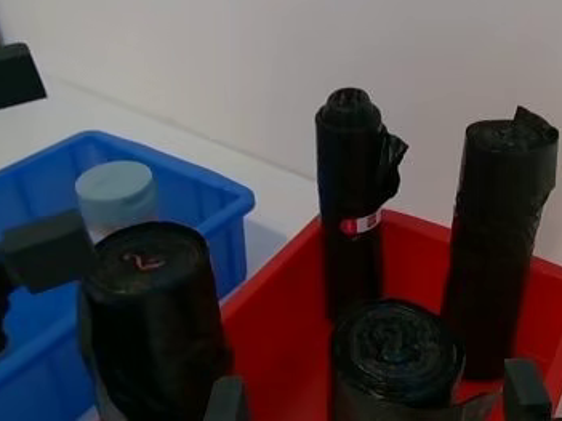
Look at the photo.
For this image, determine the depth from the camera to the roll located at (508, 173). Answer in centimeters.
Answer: about 30.8 centimeters
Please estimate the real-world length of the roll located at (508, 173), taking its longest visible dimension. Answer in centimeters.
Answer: about 16.4 centimeters
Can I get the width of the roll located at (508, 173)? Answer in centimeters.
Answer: about 4.3 centimeters
